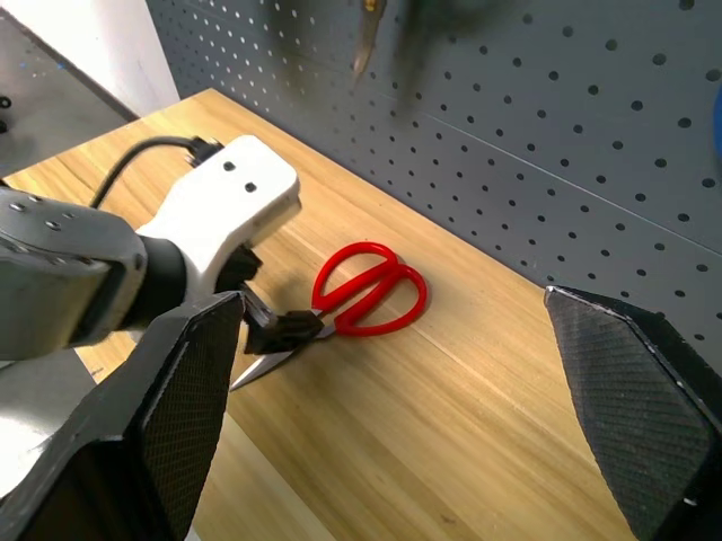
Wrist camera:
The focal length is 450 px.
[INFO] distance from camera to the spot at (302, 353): 0.335 meters
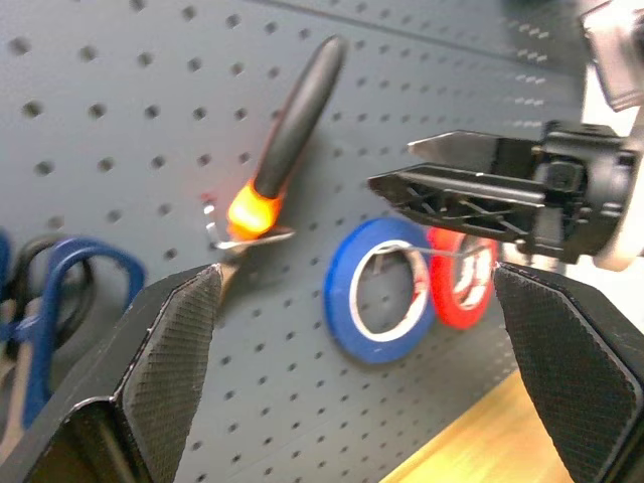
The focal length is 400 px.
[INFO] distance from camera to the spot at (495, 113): 0.388 meters
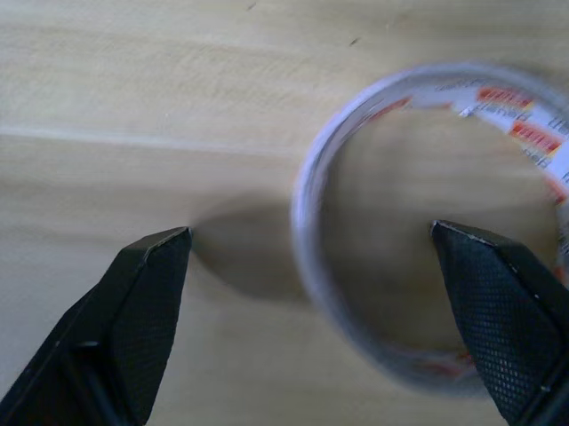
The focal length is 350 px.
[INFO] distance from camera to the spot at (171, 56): 0.113 meters
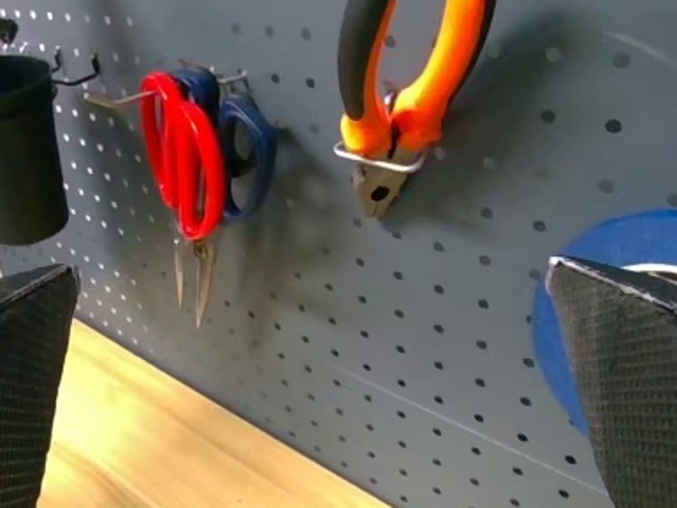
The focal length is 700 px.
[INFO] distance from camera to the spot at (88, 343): 0.621 meters
